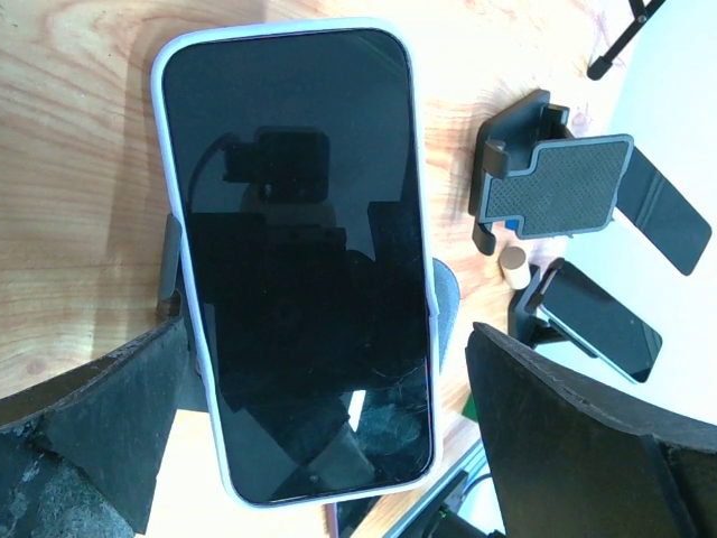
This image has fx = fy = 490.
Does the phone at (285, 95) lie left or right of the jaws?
left

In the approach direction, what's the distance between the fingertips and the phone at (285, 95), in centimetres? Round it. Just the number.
4

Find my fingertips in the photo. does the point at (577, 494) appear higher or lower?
lower

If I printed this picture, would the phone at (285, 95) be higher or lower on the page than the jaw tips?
higher

